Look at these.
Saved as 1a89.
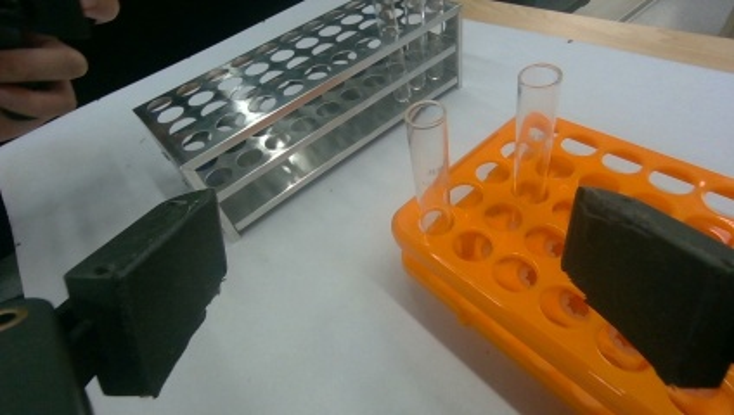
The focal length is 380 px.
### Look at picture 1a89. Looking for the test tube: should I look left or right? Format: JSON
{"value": "right"}

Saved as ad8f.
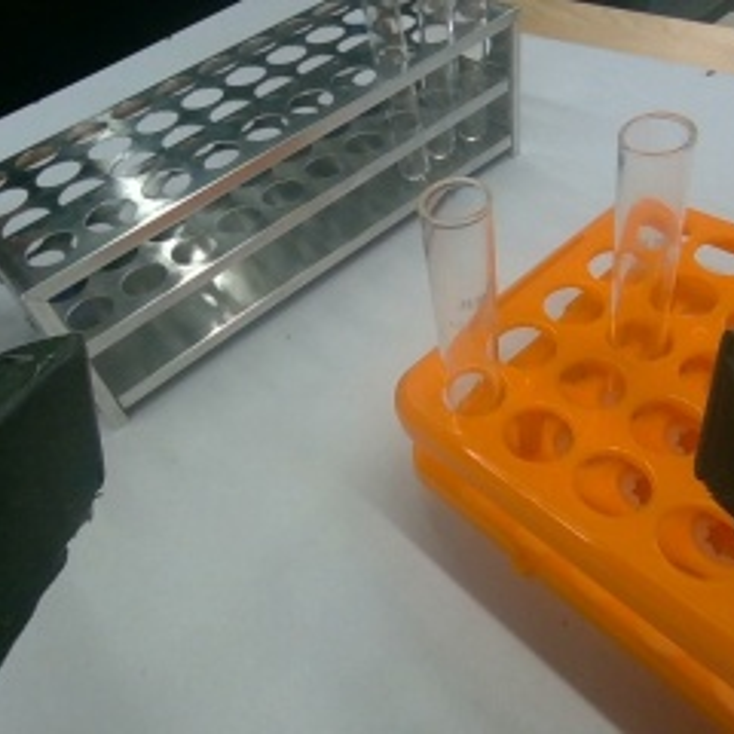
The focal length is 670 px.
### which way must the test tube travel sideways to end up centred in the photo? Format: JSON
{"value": "left"}

